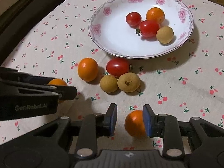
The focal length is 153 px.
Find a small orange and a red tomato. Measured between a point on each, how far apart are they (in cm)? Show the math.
Small orange: pixel (135, 126), depth ≈ 14.7 cm
Red tomato: pixel (117, 66), depth ≈ 21.9 cm
Difference in the image plane ≈ 6.7 cm
Depth difference = 21.9 − 14.7 = 7.2 cm
Distance = √(difference in the image plane² + depth difference²) = √(6.7² + 7.2²) = 9.8 cm
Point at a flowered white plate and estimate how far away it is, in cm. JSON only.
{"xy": [111, 38], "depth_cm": 26.9}
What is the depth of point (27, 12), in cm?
33.2
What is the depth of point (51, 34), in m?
0.314
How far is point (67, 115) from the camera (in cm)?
21.2
